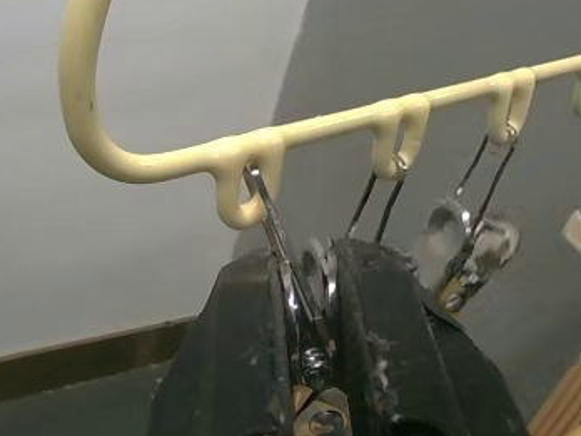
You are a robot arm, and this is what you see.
Question: What is the depth value of the end clip at <301, 308>? Use centimeters. Leave out the unit.
Answer: 9.5

Question: Please report the distance between the lens and the point at <323, 304>. Use centimeters. Leave out the unit.
Answer: 9.8

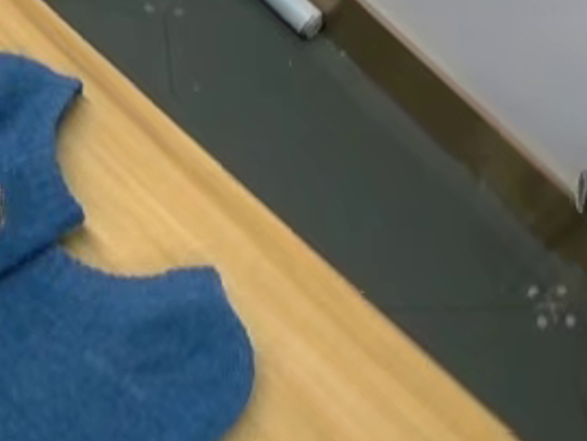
Question: What is the depth value of the point at <66, 300>? Use centimeters. Leave out the unit.
Answer: 29.7

Question: Please report the distance between the lens and the point at <18, 400>. Use centimeters. Leave out the unit.
Answer: 27.7

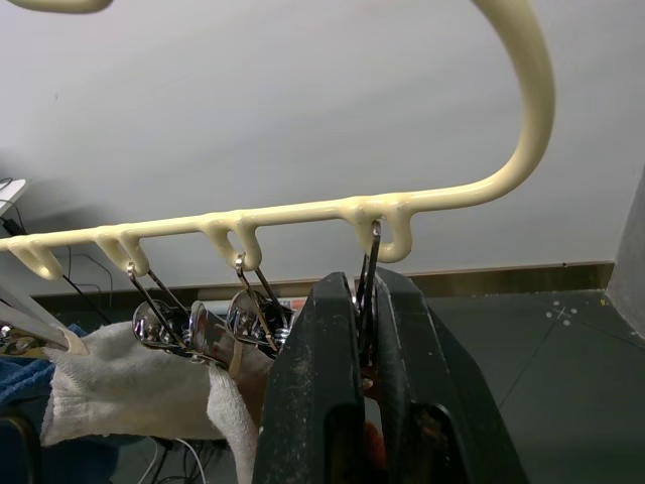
Question: What is the depth value of the end clip at <370, 266>? Use centimeters. Leave out the unit.
Answer: 9.3

Question: Please report the distance between the lens and the point at <35, 240>. Use centimeters. Leave out the unit.
Answer: 13.5

